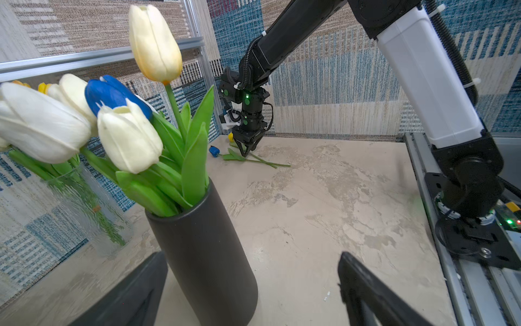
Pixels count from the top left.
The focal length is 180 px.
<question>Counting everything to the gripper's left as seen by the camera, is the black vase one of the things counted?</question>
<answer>yes</answer>
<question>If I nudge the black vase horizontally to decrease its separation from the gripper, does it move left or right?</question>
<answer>right</answer>
